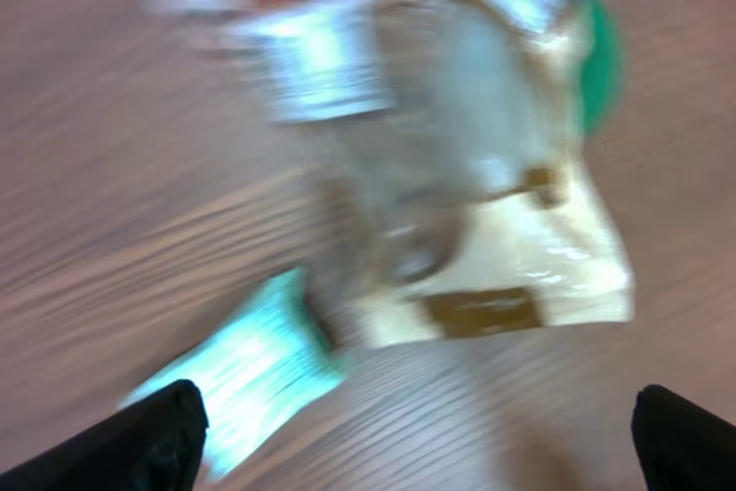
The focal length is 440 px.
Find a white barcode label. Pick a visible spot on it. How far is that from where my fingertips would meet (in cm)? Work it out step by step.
Where the fingertips would meet: at (428, 406), depth: about 9.5 cm
White barcode label: at (326, 82), depth: about 24.3 cm
Ahead = object depth - fingertip depth = 24.3 - 9.5 = 14.8 cm
Right of the fingertips: about -5.7 cm
Down from the fingertips: about -12.4 cm
Total distance = sqrt(ahead^2 + right^2 + down^2) = sqrt(14.8^2 + (-5.7)^2 + (-12.4)^2) = 20.1 cm
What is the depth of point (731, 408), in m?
0.344
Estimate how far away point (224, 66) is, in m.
0.234
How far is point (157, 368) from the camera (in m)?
0.272
